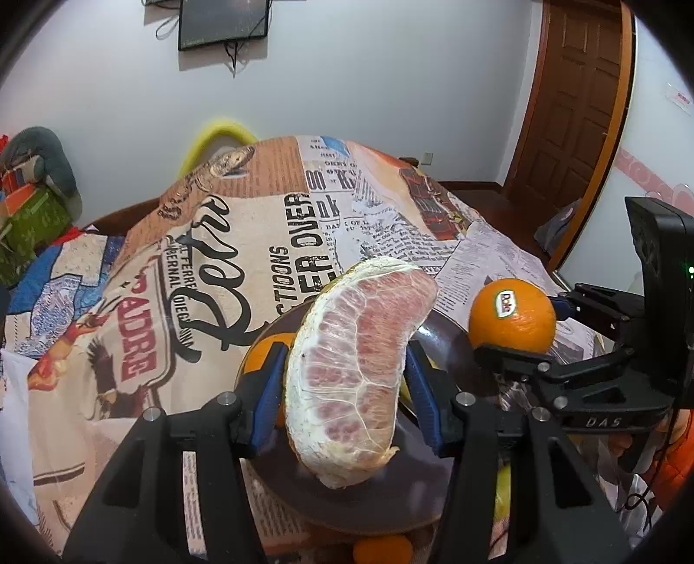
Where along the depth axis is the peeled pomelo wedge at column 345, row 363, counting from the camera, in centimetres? Roughly 10.3 centimetres
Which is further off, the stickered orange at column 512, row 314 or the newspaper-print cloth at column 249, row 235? The newspaper-print cloth
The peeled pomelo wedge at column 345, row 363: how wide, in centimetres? Roughly 4.7 centimetres
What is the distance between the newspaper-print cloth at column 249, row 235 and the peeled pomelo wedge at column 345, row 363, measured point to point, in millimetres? Roughly 280 millimetres
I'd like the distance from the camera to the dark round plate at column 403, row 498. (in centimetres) Roughly 12.4 centimetres
